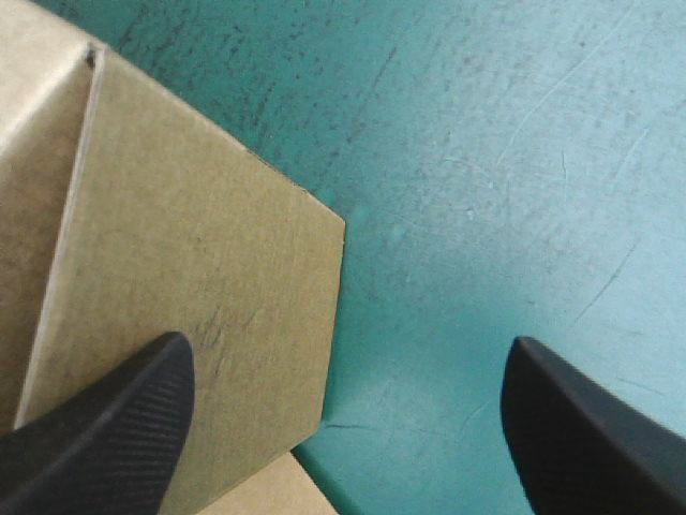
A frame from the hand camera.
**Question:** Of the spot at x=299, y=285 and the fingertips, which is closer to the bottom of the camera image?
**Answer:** The fingertips.

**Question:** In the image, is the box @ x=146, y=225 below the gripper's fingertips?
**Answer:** No.

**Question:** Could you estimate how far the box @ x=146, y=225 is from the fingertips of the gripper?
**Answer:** Approx. 0.055 meters.

